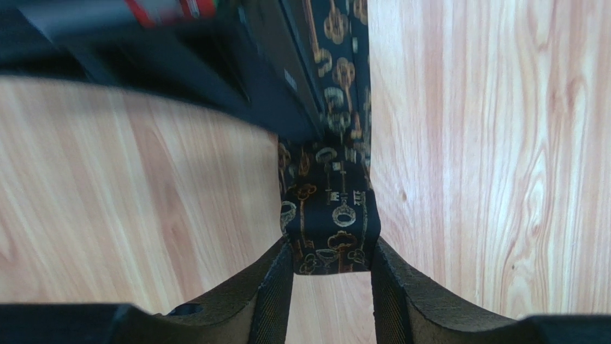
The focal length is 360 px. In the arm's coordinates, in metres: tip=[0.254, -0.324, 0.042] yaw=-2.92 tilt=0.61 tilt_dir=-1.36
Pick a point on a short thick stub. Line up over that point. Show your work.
Short thick stub: at (333, 221)
Spot straight below the gripper: (332, 245)
Offset right in the image ≈ -0.001 m
Offset up in the image ≈ 0.016 m
Image right, in the arm's axes = (cos(yaw), sin(yaw)) = (cos(-2.92), sin(-2.92)) = (-0.976, -0.220)
Image up, in the arm's axes = (-sin(yaw), cos(yaw)) = (0.220, -0.976)
Move = offset right · image right + offset up · image up = -0.001 · (-0.976, -0.220) + 0.016 · (0.220, -0.976) = (0.004, -0.015) m
Target = tip + move = (0.254, -0.324) + (0.004, -0.015) = (0.258, -0.339) m
Distance to move = √(0.004² + (-0.015)²) = 0.016 m
Already lined up (within 0.02 m)? 0.016 < 0.02, so yes
